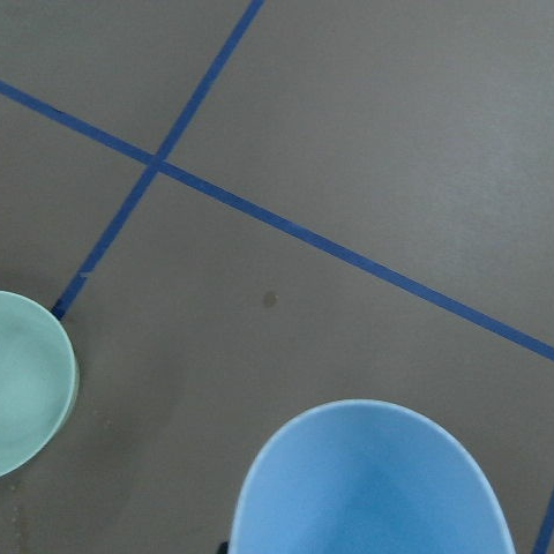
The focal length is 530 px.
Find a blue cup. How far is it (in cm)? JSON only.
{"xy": [330, 464], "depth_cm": 15.2}
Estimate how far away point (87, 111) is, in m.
0.438
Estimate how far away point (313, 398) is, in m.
0.394
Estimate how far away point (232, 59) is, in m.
0.462
